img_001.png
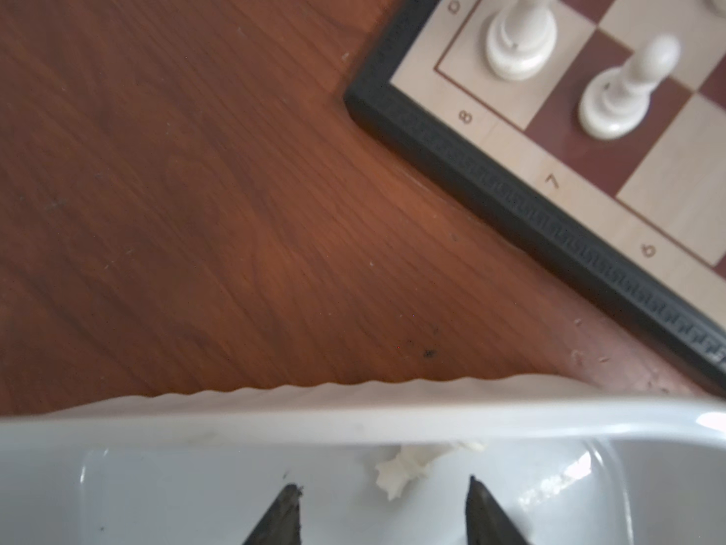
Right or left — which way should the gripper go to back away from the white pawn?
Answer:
left
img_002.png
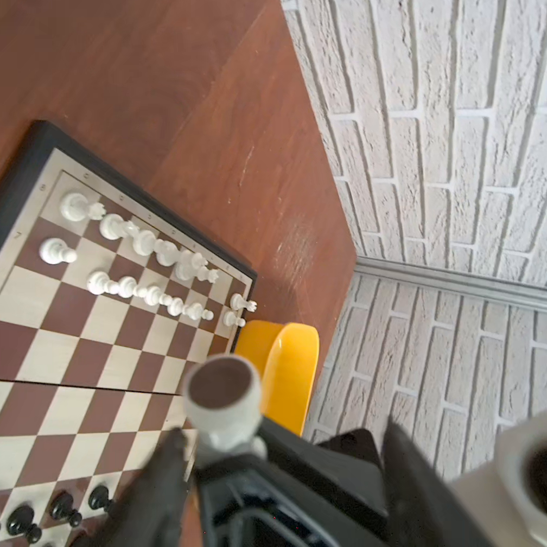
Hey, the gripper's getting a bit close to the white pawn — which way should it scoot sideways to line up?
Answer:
left
